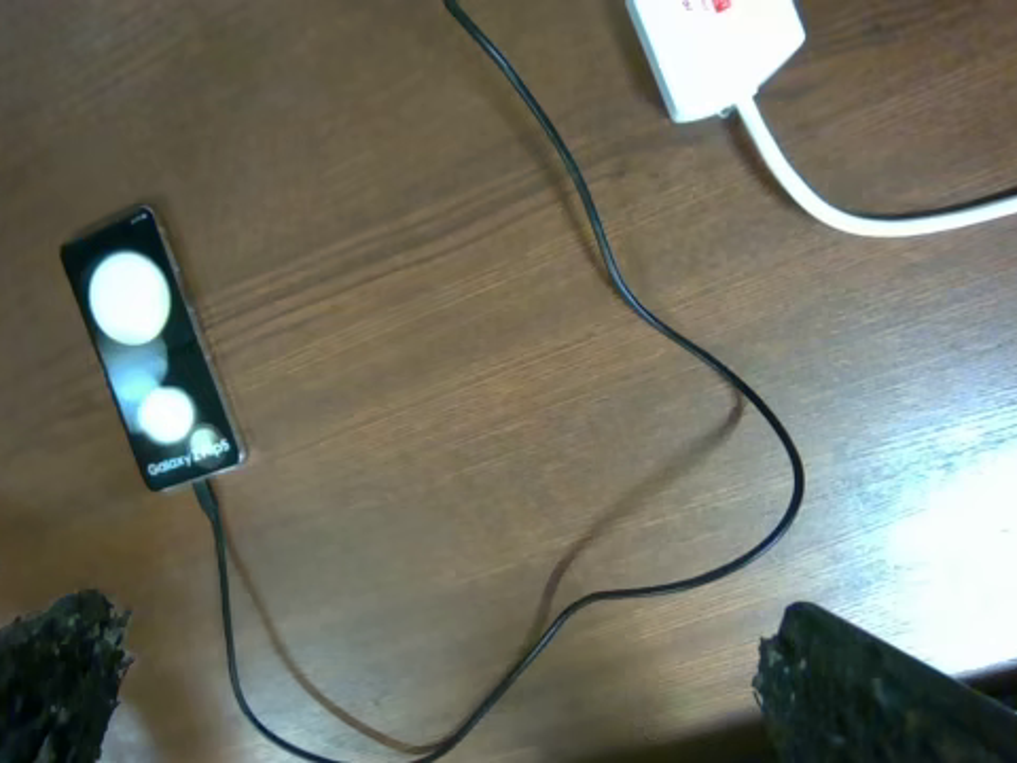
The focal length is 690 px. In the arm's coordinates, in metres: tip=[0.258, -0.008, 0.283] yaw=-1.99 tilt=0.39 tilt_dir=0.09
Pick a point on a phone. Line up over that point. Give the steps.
Phone: pixel (138, 314)
Where the gripper would land: (556, 396)
Error right in the image ≈ -0.253 m
Error up in the image ≈ 0.045 m
Image right, in the arm's axes = (cos(yaw), sin(yaw)) = (cos(-1.99), sin(-1.99)) = (-0.407, -0.913)
Image up, in the arm's axes = (-sin(yaw), cos(yaw)) = (0.913, -0.407)
Move = error right × image right + error up × image up = -0.253 × (-0.407, -0.913) + 0.045 × (0.913, -0.407) = (0.144, 0.213) m
Goal = tip + move = (0.258, -0.008) + (0.144, 0.213) = (0.402, 0.205) m
Distance to move = √(0.144² + 0.213²) = 0.257 m
Lined up before moving (within 0.02 m)? 0.257 ≥ 0.02, so no
